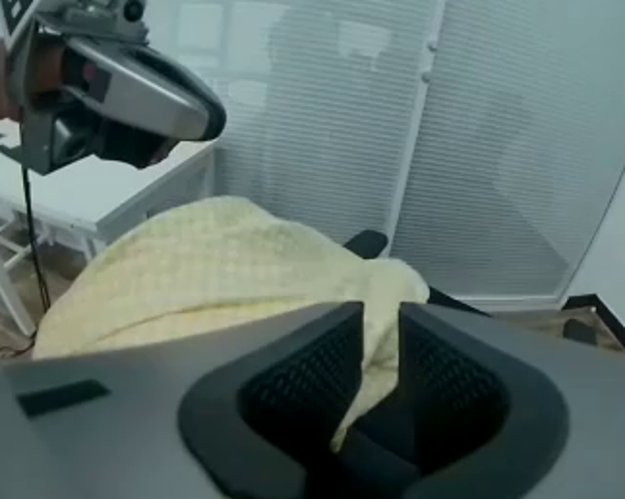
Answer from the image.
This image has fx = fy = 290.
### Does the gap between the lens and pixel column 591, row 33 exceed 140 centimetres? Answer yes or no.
No.

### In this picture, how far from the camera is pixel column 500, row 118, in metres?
The depth is 0.848 metres.

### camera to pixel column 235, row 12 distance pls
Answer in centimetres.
79.8 centimetres or so.

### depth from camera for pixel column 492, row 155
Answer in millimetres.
935 millimetres or so.

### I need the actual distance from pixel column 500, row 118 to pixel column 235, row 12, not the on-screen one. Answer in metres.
About 1.045 metres apart.

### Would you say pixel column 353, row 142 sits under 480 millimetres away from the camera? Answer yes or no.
No.

